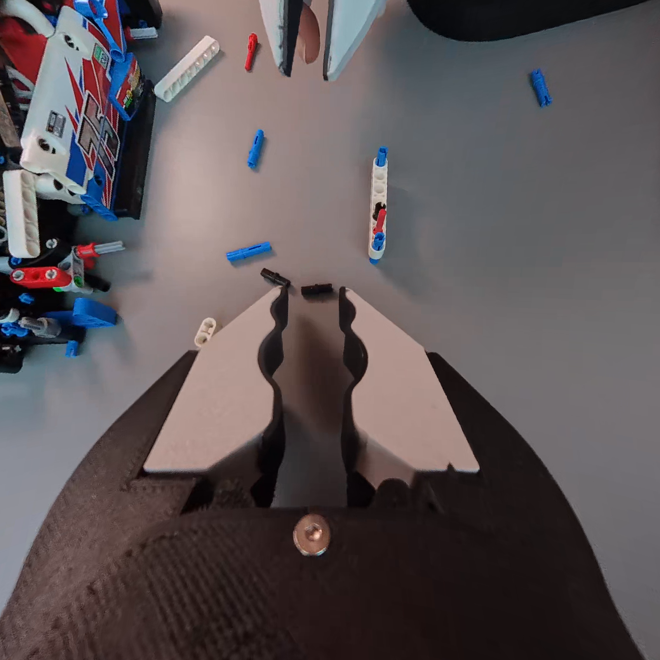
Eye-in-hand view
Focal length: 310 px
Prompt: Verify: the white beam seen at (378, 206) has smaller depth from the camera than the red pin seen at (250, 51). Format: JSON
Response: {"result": true}

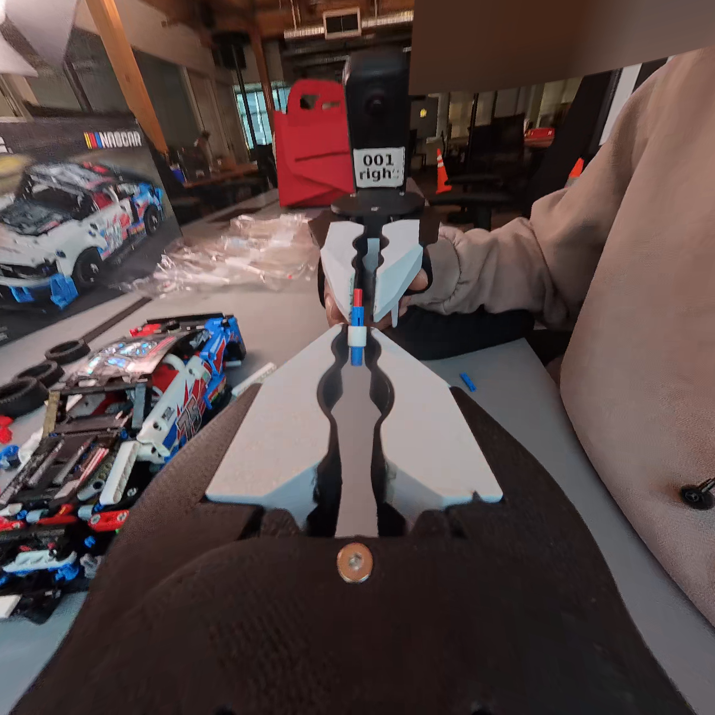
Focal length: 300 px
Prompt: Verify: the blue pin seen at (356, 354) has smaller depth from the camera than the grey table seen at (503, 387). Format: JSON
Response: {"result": true}

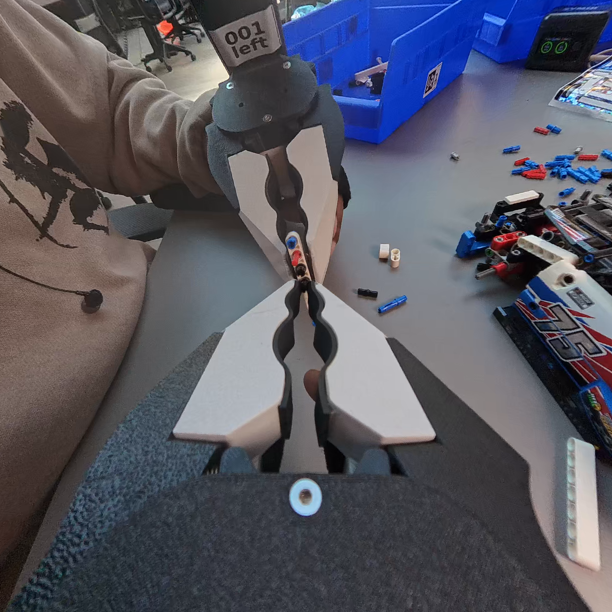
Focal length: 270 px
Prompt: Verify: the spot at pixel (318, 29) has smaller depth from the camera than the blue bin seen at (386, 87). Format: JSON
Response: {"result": false}

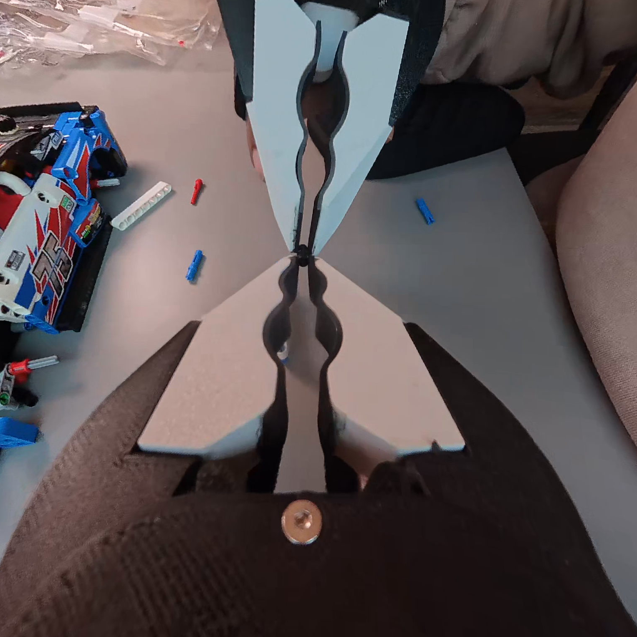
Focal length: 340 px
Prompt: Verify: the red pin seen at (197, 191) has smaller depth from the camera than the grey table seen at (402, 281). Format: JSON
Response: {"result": false}

